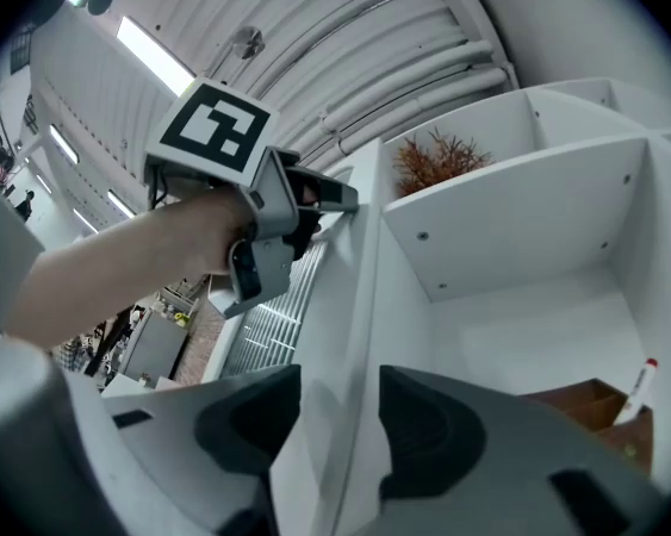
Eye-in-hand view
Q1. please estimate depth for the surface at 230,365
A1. 22.0 centimetres.

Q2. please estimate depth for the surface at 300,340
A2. 14.7 centimetres.

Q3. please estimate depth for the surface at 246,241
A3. 12.4 centimetres.

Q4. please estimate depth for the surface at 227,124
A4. 8.2 centimetres.

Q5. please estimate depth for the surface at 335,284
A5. 15.9 centimetres.

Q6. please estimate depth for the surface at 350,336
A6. 11.5 centimetres.

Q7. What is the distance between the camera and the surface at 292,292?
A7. 21.9 centimetres.

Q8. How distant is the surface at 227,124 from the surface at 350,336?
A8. 15.6 centimetres.

